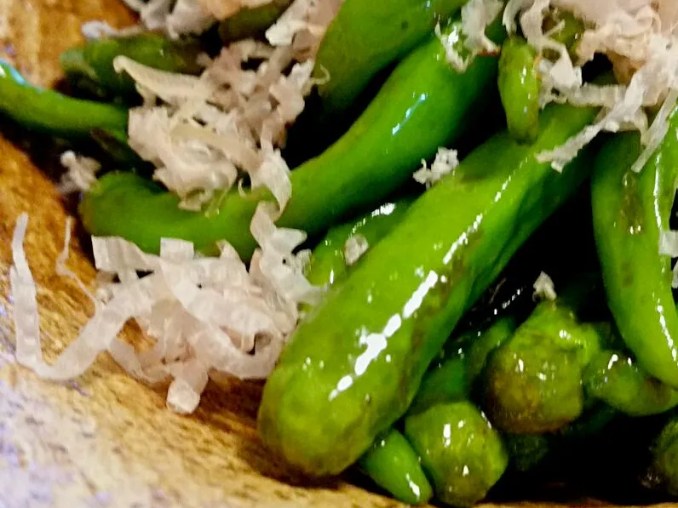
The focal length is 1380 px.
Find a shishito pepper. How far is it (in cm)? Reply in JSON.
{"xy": [331, 174], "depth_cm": 19.9}
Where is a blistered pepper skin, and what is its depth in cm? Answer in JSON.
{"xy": [410, 299], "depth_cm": 18.1}
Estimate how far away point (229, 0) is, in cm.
22.0
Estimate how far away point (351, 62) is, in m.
0.205
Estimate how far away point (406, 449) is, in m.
0.180
